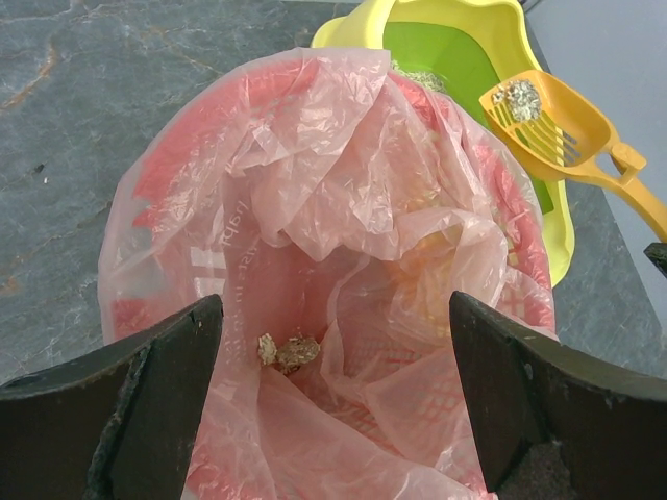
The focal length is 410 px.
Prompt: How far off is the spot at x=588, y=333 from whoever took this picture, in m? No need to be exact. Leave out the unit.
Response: 0.61

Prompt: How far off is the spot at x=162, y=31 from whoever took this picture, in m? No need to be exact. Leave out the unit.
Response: 0.42

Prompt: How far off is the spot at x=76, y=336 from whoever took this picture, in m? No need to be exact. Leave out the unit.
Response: 0.33

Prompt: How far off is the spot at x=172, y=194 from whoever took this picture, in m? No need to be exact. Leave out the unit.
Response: 0.17

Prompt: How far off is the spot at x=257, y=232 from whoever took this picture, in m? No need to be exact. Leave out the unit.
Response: 0.31

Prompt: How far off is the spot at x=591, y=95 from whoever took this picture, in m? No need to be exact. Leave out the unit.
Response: 0.73

